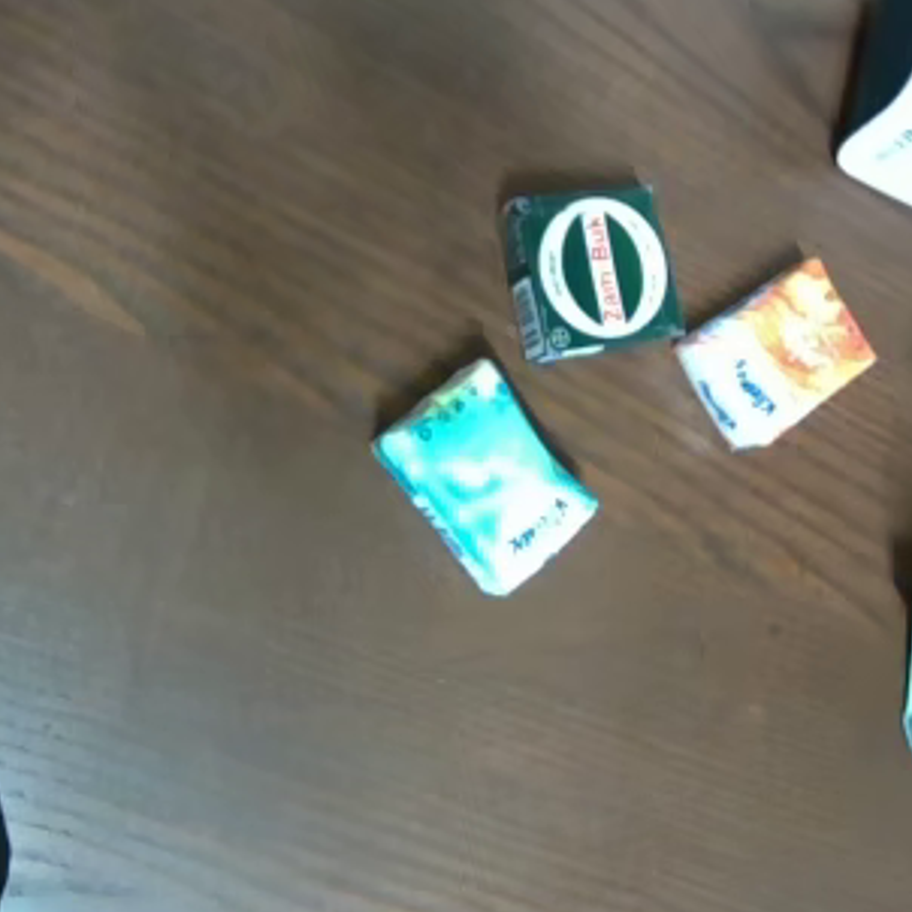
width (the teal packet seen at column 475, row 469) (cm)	5.0
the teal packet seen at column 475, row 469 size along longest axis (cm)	7.6
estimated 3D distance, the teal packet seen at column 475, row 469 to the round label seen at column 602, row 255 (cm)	10.5
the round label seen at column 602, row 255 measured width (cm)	5.5
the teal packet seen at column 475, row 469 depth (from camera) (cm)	36.0
